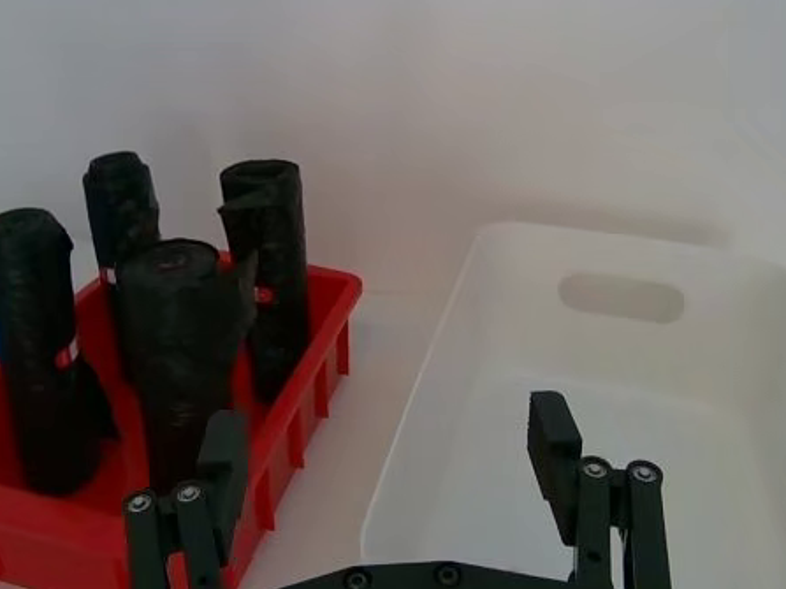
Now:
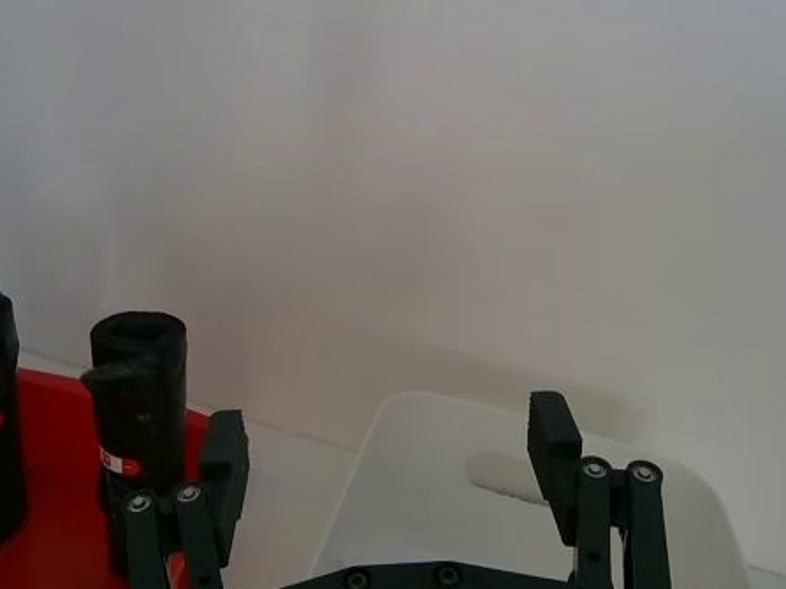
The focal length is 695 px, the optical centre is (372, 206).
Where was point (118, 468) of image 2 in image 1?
[256, 297]
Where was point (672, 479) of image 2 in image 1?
[757, 275]
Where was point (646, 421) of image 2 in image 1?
[730, 243]
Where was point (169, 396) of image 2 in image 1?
[291, 226]
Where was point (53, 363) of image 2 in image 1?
hidden
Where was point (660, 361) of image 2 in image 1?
[738, 182]
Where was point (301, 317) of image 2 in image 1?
[395, 184]
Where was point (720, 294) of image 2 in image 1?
out of view
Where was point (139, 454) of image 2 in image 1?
[270, 282]
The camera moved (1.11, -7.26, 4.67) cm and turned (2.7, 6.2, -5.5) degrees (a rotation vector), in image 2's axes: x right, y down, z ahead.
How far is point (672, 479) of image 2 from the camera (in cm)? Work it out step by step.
Match in image 1: (757, 275)
Lens distortion: small
With the camera's turn undone = (757, 275) rotated by (-2.7, -6.2, 5.5) degrees = (657, 335)
Parallax in y = 335 - 479 = -144 px
Pixels from centre = 335 - 206 = 129 px
Depth = (focal length * move down - pixels from centre * move ahead) / parallax = (695 * (-7.26) - 129 * 4.67) / (-144) = (-5045.7 - 602.43) / (-144) = -5648.13 / (-144) = 39.2 cm
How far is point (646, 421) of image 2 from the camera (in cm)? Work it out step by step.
Match in image 1: (730, 243)
Lens distortion: small
With the camera's turn undone = (730, 243) rotated by (-2.7, -6.2, 5.5) degrees = (635, 303)
Parallax in y = 303 - 421 = -118 px
Pixels from centre = 303 - 206 = 97 px
Depth = (focal length * move down - pixels from centre * move ahead) / parallax = (695 * (-7.26) - 97 * 4.67) / (-118) = (-5045.7 - 452.99) / (-118) = -5498.69 / (-118) = 46.6 cm
